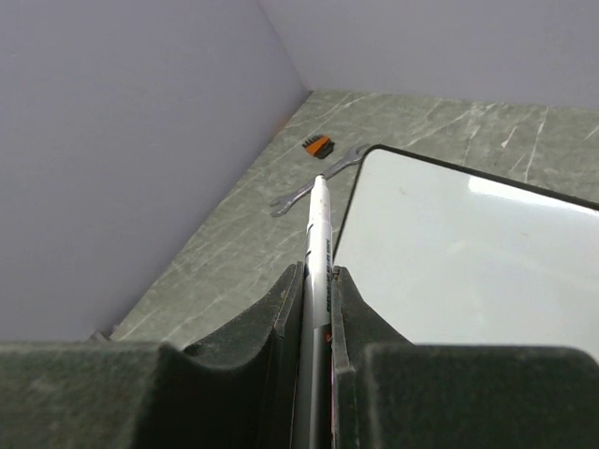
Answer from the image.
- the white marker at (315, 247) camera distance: 145 mm
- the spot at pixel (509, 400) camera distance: 30 mm
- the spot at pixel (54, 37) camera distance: 657 mm
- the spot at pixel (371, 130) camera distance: 792 mm
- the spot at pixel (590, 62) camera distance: 522 mm
